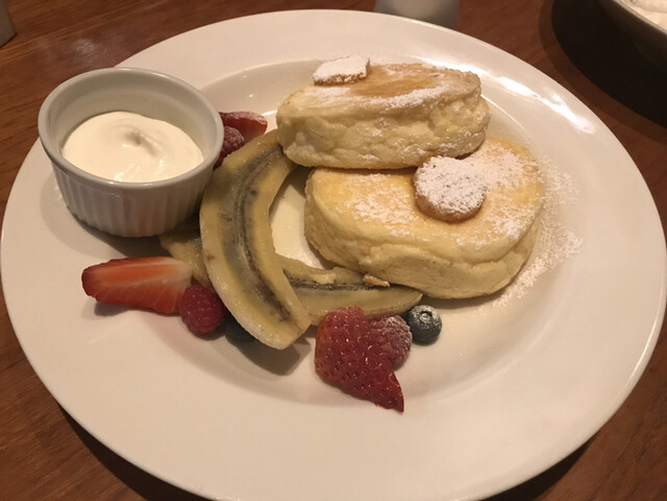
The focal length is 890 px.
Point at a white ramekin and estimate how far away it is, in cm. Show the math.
Pixel: (129, 195)
Edges: (77, 76), (181, 220)
Apparent span = √((181 - 77)² + (220 - 76)²) = 178 px
Real span ≈ 7.6 cm
Depth = focal length × real span / apparent span = 890 × 7.6 / 178 = 38.0 cm
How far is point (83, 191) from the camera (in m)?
0.364
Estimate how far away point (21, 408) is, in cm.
35.7
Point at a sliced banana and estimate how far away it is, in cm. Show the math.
Pixel: (305, 280)
Edges: (159, 240), (414, 305)
Apparent span = √((414 - 159)² + (305 - 240)²) = 263 px
Real span ≈ 11.6 cm
Depth = focal length × real span / apparent span = 890 × 11.6 / 263 = 39.3 cm
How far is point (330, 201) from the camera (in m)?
0.398
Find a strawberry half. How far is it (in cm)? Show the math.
Pixel: (139, 282)
Edges: (81, 281), (189, 283)
Apparent span = √((189 - 81)² + (283 - 281)²) = 108 px
Real span ≈ 4.4 cm
Depth = focal length × real span / apparent span = 890 × 4.4 / 108 = 36.3 cm
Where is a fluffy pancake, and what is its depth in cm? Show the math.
Pixel: (425, 240)
Edges: (306, 228), (536, 225)
Apparent span = √((536 - 306)² + (228 - 225)²) = 230 px
Real span ≈ 10.2 cm
Depth = focal length × real span / apparent span = 890 × 10.2 / 230 = 39.5 cm
